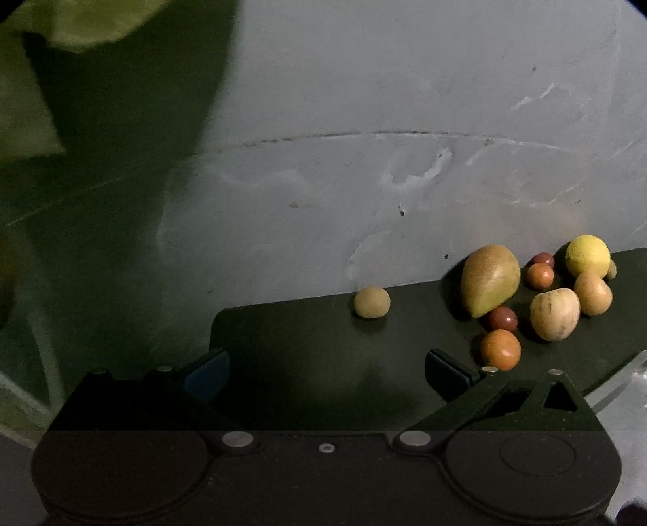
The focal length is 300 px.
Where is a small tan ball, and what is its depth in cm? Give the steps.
Location: (372, 302)
Endpoints: (352, 302), (390, 302)
Apparent size = 390 − 352 = 38 px
Real size ≈ 2.6 cm
Distance from the camera = focal length × real size / apparent size = 300 × 2.6 / 38 = 20.5 cm
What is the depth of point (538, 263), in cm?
23.0
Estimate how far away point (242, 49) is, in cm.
14.3
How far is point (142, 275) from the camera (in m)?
0.25
